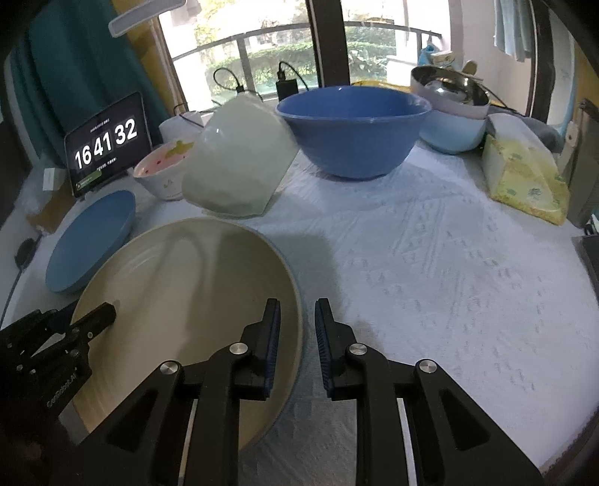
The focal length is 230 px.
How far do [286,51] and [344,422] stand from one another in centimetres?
208.4

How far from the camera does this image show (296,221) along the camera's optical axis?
0.686 ft

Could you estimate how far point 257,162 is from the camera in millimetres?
161

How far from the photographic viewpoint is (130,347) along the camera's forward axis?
0.137 meters

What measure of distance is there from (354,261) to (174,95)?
19.62 inches

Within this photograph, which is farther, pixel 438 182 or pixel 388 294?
pixel 438 182

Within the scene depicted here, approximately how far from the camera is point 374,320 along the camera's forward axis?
13.5 centimetres

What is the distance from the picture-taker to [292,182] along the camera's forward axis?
0.254 metres

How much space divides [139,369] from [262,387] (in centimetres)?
13.2

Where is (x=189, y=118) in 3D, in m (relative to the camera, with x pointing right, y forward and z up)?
(-0.208, 0.363, 0.244)

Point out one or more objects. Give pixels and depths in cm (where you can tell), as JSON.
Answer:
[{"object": "large cream plate", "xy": [187, 292], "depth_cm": 16.7}, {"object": "pale green bowl", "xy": [240, 165], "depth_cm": 15.7}, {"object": "yellow tissue pack", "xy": [524, 176]}, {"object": "blue plate", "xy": [90, 243]}, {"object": "steel bowl", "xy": [449, 94], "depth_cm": 22.0}, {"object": "blue bowl", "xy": [352, 127], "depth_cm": 15.9}]

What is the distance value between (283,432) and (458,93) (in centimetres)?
41.7

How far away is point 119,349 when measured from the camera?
0.134m

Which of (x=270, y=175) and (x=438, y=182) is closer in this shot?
(x=270, y=175)

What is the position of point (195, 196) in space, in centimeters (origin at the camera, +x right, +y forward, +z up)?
(-8.3, 17.5, 3.9)

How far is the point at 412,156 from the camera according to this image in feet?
0.859

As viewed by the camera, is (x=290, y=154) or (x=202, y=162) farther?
(x=290, y=154)

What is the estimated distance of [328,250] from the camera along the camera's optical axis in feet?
0.591
